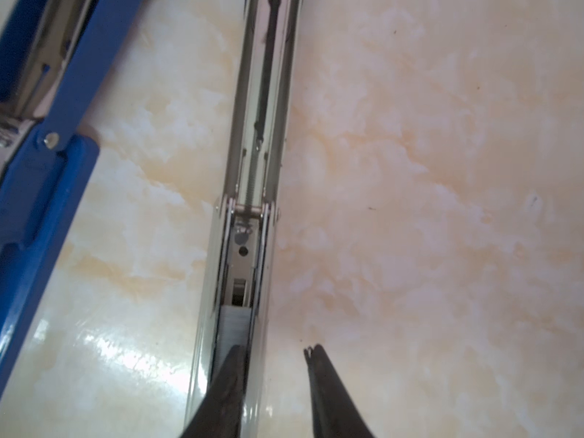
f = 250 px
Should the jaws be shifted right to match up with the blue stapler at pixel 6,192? No.
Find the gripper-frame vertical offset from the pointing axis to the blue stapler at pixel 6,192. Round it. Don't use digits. Up: two inches.
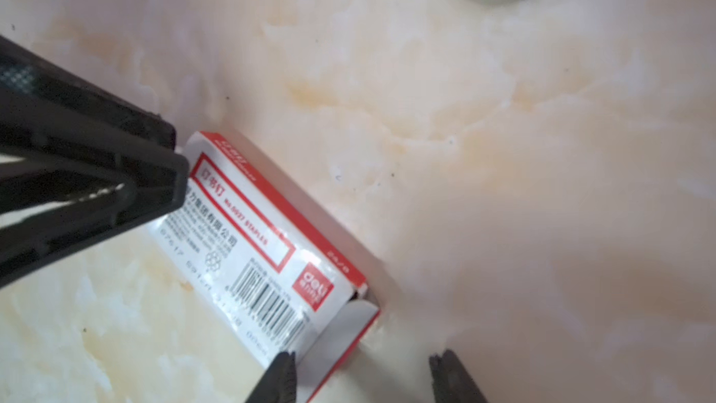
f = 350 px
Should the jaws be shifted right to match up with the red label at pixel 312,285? No.
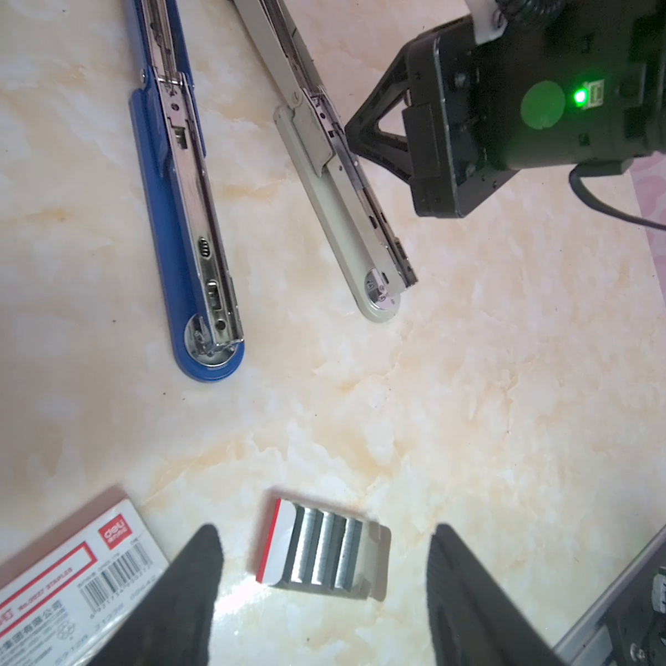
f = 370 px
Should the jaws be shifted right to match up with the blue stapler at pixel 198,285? No.
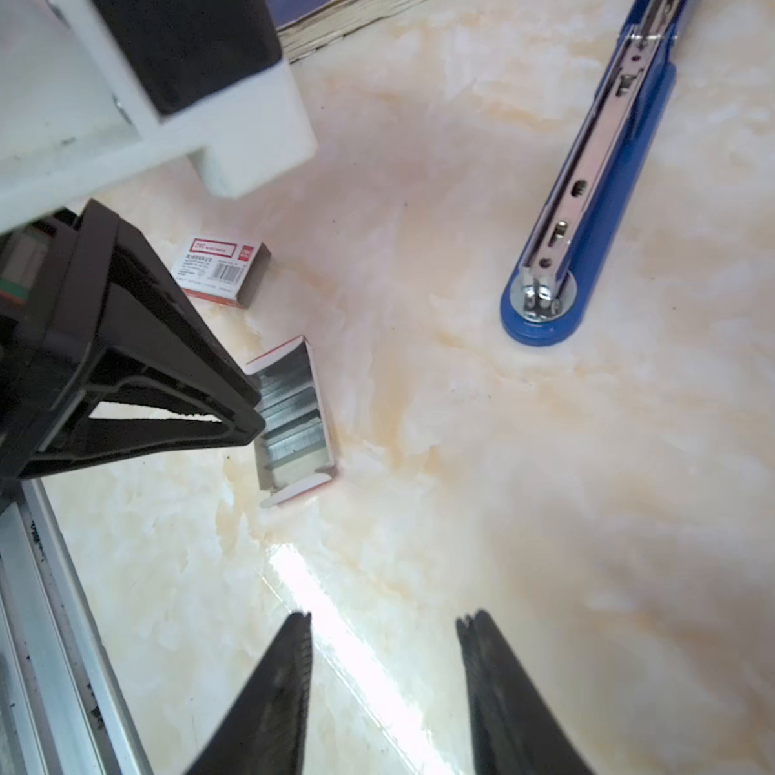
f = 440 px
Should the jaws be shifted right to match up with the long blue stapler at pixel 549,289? Yes.
